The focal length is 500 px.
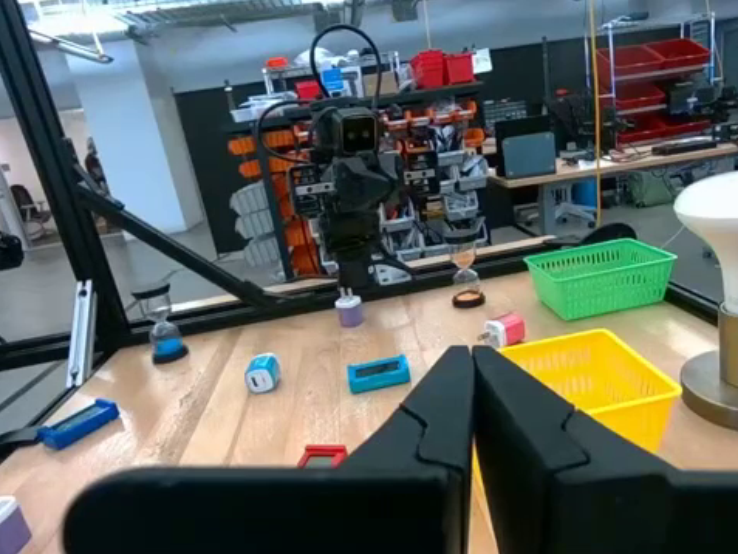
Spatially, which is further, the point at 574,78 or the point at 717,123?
the point at 574,78

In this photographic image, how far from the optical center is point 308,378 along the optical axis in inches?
21.97

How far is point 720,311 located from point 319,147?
0.48 metres

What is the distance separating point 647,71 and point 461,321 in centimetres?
368.6

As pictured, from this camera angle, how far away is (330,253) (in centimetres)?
74.1

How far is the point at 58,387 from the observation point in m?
0.69

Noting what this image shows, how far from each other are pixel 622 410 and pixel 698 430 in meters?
0.10

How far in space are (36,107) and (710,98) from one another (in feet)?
11.73

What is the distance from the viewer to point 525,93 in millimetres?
3759

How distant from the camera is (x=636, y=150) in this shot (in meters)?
2.40

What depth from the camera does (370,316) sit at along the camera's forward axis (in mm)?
707

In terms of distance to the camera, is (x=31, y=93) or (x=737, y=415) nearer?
(x=737, y=415)

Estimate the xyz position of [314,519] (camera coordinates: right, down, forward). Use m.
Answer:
(-0.004, 0.017, 0.036)

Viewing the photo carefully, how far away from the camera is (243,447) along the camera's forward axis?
1.474 ft

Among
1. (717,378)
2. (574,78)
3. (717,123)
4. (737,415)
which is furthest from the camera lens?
(574,78)

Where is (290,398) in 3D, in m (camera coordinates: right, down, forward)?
(-0.079, 0.125, 0.523)

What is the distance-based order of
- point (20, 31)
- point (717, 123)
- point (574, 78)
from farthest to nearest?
point (574, 78), point (717, 123), point (20, 31)

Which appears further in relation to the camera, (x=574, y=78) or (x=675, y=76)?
(x=574, y=78)

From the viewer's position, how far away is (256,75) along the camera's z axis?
4242 millimetres

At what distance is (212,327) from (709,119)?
3200mm

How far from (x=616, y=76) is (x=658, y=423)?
383.2 cm

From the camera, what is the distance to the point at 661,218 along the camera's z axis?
355.6 centimetres

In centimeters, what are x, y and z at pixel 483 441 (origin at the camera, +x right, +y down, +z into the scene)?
(2.0, 2.9, 8.6)
